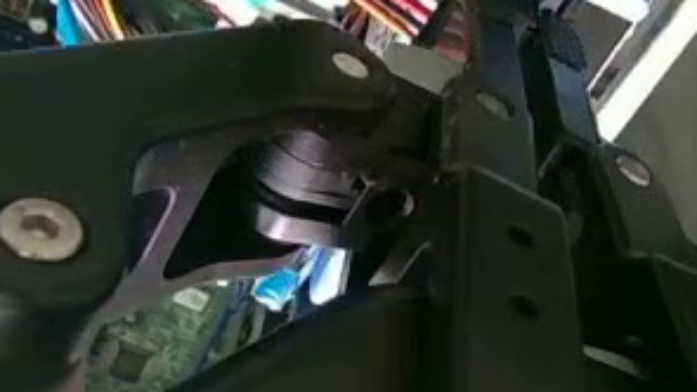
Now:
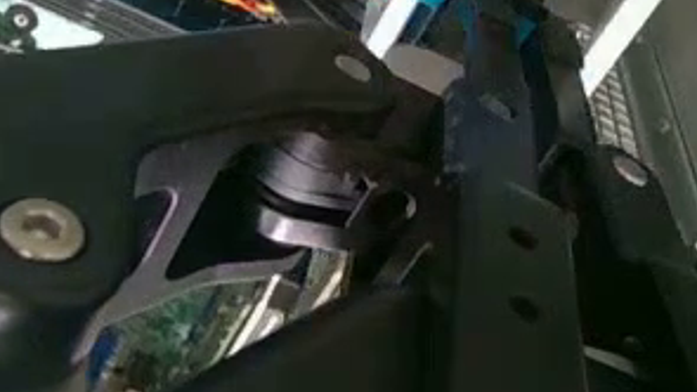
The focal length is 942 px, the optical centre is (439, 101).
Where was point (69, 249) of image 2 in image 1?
on the gripper
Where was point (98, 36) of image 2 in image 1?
hidden
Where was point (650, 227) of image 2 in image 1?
on the gripper
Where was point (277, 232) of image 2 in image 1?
on the gripper
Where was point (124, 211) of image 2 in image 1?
on the gripper
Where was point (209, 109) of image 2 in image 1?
on the gripper
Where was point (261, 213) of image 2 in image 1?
on the gripper
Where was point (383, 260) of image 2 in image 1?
on the gripper
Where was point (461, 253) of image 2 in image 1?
on the gripper
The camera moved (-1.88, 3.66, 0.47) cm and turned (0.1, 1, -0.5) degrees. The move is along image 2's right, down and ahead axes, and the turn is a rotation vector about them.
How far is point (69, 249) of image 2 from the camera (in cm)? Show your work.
Same point in image 1: it moves with the camera, so can't triangulate
Depth by eye ~ 7.1 cm
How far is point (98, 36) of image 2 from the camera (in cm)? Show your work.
Same point in image 1: hidden, so can't triangulate
Depth by eye ~ 34.7 cm
